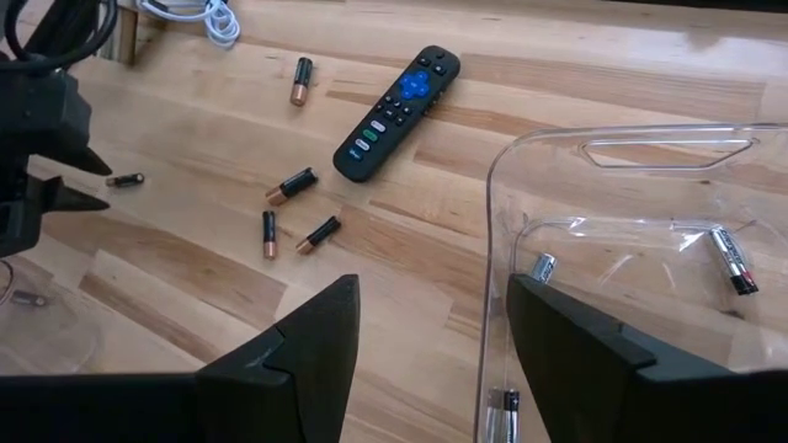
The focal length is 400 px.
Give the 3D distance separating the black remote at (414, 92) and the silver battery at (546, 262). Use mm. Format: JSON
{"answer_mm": 176}
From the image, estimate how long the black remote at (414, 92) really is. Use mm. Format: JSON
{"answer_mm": 141}
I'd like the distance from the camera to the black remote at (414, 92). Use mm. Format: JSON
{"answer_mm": 341}
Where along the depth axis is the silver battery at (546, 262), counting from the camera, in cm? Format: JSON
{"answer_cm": 28.6}
